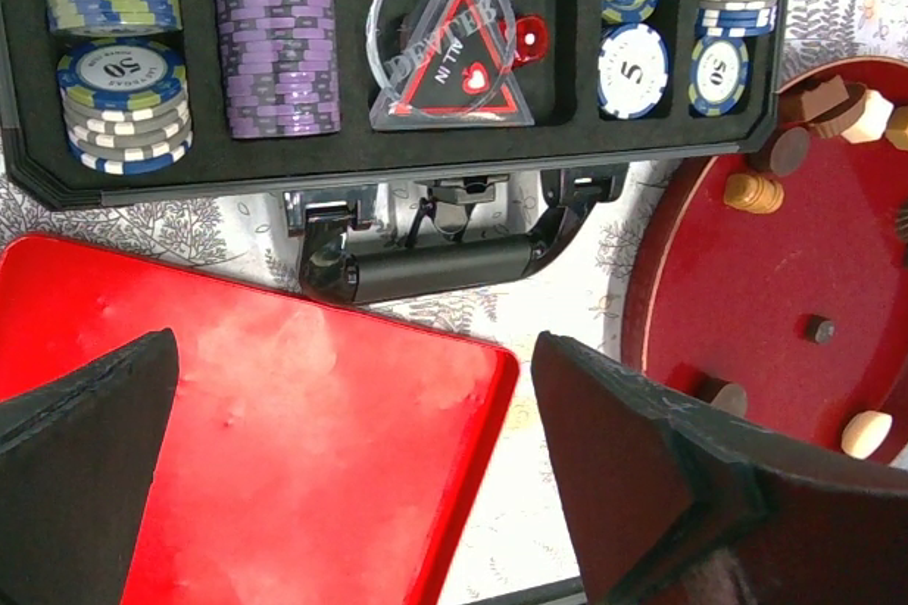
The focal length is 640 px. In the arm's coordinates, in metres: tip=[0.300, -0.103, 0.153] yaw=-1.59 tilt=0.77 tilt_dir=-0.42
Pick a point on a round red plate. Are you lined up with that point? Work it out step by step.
Round red plate: pixel (740, 271)
Where the gripper would land, going straight down: (243, 258)
Offset right in the image ≈ 0.302 m
Offset up in the image ≈ -0.022 m
Image right, in the arm's axes = (cos(yaw), sin(yaw)) = (cos(-1.59), sin(-1.59)) = (-0.019, -1.000)
Image up, in the arm's axes = (-sin(yaw), cos(yaw)) = (1.000, -0.019)
Move = offset right × image right + offset up × image up = 0.302 × (-0.019, -1.000) + (-0.022) × (1.000, -0.019) = (-0.028, -0.302) m
New position = tip + move = (0.300, -0.103) + (-0.028, -0.302) = (0.272, -0.405) m
Length of the move = √((-0.028)² + (-0.302)²) = 0.303 m
Lined up (within 0.02 m)? 0.303 ≥ 0.02, so no
